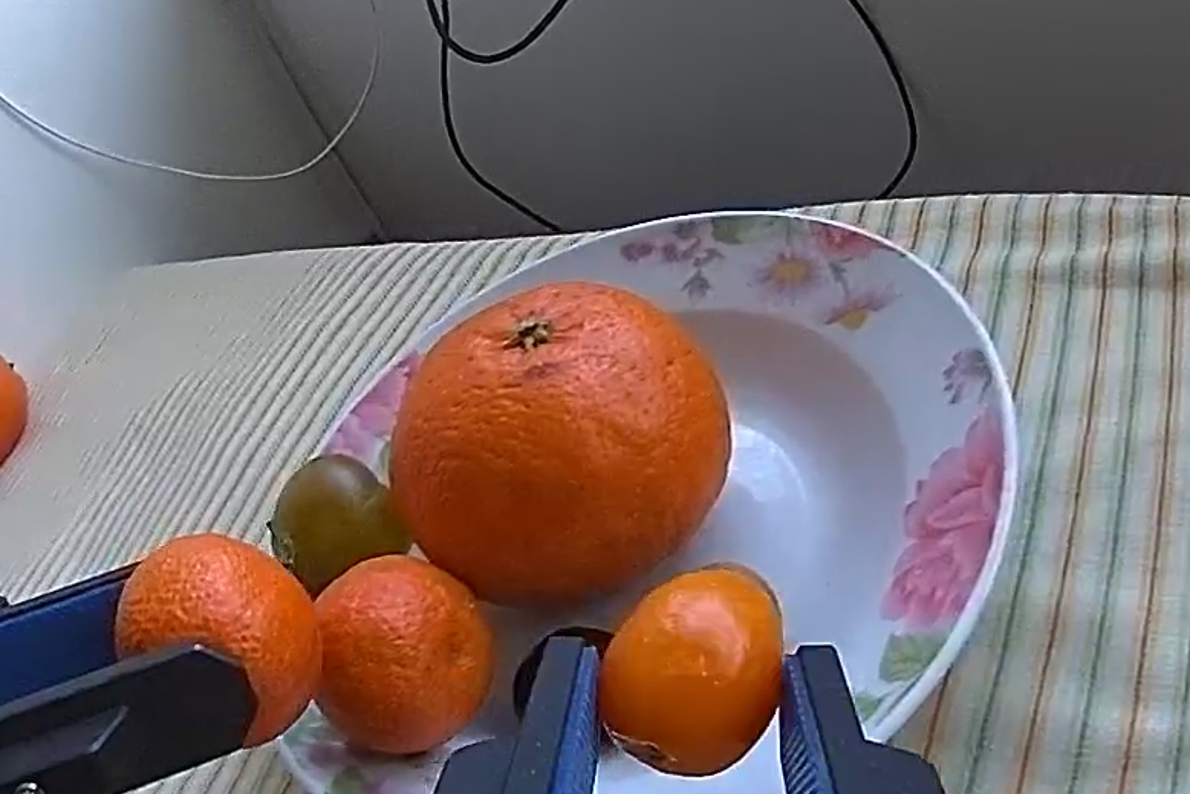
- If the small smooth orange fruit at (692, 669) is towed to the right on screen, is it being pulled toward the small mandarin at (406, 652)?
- no
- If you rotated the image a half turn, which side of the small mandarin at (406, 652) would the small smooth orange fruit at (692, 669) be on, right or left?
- left
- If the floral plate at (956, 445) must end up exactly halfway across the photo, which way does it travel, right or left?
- left
